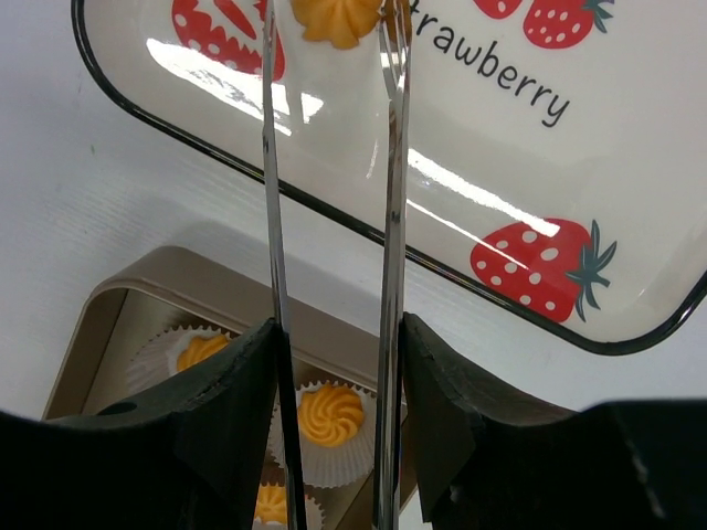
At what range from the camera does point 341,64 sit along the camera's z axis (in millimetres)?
214

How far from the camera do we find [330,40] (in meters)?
0.21

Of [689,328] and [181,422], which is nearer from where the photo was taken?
[181,422]

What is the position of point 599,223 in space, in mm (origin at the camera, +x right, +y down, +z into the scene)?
(136, -25, 243)

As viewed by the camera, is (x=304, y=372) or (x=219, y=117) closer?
(x=219, y=117)

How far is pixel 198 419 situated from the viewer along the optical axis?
0.07m

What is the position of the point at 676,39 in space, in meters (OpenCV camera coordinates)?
(0.161, -0.115, 0.216)

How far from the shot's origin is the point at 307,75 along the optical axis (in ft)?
0.70

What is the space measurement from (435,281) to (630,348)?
0.12m

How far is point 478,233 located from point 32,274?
25.0 centimetres

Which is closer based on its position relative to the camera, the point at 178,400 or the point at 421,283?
the point at 178,400

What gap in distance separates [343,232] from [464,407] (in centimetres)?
17.8

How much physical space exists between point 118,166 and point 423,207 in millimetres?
162

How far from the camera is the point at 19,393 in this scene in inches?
10.37

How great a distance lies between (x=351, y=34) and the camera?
0.21 m

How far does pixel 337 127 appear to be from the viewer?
223mm

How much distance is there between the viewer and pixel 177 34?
207mm
